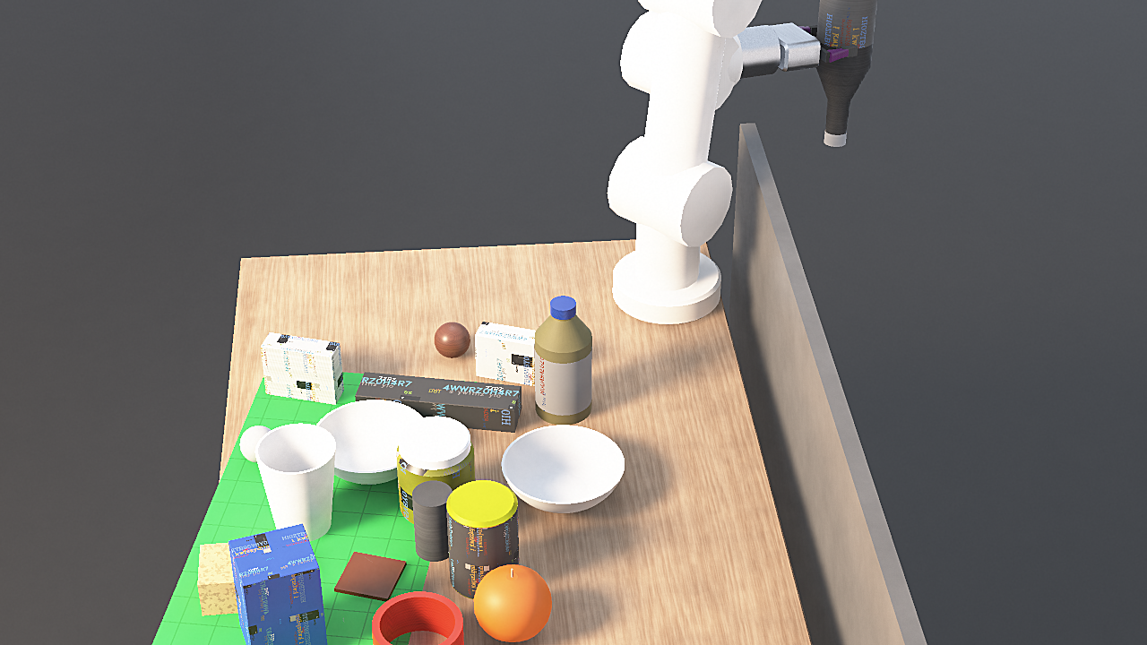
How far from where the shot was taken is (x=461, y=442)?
2.078 metres

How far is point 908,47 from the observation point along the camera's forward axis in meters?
4.670

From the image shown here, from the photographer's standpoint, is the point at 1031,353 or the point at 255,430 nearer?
the point at 255,430

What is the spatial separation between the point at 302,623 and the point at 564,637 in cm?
26.9

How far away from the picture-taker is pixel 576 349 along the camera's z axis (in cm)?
220.6

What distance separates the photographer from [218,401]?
353.0 centimetres

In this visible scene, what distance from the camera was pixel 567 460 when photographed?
2197 millimetres

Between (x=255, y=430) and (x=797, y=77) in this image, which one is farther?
(x=797, y=77)

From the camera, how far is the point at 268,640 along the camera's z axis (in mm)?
1925

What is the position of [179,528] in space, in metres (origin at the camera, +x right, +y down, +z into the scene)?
(-0.666, 0.348, 3.247)

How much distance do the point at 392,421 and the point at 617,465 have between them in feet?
0.904

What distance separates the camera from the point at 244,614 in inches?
75.75

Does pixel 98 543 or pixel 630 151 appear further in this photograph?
pixel 98 543

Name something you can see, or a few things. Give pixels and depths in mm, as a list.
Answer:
- can [480,532]: 1963 mm
- bowl [563,468]: 2194 mm

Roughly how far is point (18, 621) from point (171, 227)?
3.825ft

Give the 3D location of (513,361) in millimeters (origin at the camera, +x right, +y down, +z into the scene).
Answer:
(-72, 47, 2312)

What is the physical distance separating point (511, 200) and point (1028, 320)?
43.73 inches

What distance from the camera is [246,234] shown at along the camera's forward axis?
399.1 centimetres
